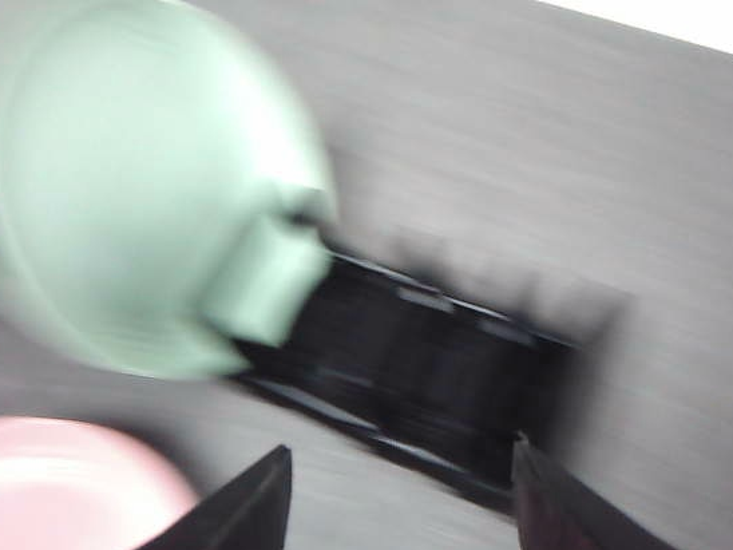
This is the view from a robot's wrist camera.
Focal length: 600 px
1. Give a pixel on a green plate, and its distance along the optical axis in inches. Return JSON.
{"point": [121, 188], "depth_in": 13.1}
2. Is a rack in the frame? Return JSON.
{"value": true}
